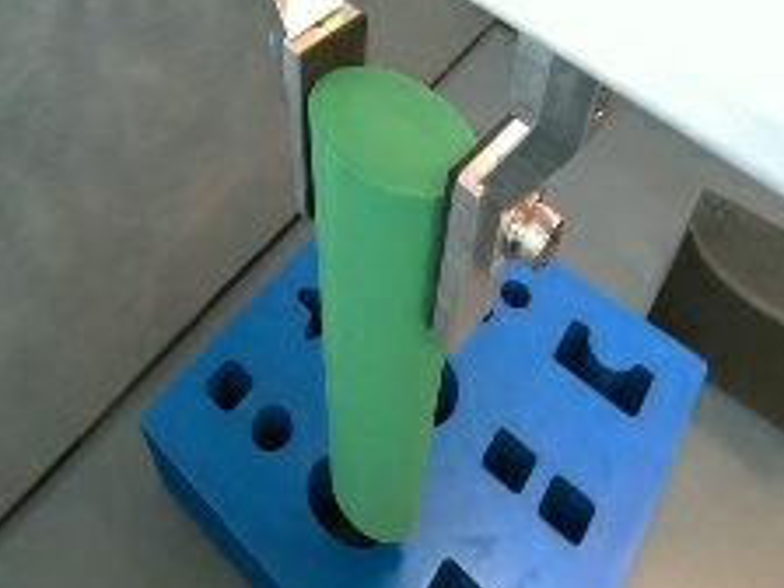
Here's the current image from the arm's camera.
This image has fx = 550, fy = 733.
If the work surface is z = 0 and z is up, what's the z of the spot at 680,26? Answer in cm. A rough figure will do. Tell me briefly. It's 26 cm up.
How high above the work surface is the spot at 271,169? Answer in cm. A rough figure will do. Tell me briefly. It's 3 cm up.
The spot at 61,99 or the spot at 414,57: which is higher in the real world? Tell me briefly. The spot at 61,99 is higher.
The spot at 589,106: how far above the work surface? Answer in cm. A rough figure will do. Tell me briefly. It's 24 cm up.
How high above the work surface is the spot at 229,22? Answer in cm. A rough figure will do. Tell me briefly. Its height is 9 cm.
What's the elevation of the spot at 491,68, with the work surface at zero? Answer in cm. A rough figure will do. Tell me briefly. Its height is 0 cm.
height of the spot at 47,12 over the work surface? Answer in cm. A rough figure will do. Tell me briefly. Its height is 13 cm.
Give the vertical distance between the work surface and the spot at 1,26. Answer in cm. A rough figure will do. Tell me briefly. Its height is 13 cm.
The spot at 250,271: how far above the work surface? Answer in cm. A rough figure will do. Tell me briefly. It's 0 cm up.
